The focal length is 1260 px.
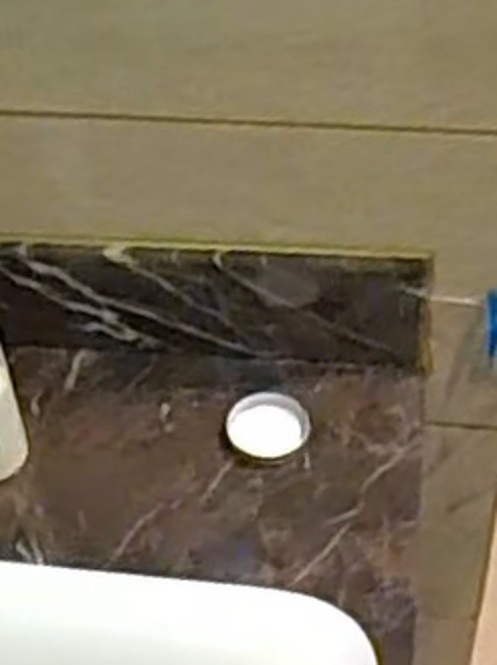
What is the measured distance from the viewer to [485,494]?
1.058 metres

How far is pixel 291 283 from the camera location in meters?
0.904

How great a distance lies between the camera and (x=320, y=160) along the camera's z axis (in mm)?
834

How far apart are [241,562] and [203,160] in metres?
0.269

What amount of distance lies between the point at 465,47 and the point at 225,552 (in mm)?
361

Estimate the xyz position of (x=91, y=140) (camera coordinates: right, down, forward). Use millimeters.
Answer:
(-104, -128, 840)

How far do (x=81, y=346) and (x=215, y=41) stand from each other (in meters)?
0.279

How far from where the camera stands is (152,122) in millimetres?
828

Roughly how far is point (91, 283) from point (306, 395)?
179 mm

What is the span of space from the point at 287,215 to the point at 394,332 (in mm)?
126

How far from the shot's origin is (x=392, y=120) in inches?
31.83

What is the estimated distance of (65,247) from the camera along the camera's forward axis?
35.66 inches

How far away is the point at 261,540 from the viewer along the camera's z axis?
0.846 metres

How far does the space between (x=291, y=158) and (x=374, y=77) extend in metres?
0.081

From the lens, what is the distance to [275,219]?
0.872m

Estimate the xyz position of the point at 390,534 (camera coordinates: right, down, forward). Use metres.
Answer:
(0.096, 0.136, 0.848)

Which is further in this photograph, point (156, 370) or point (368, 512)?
point (156, 370)

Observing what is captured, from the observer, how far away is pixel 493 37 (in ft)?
2.501

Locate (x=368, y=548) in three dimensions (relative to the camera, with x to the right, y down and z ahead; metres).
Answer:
(0.080, 0.144, 0.840)
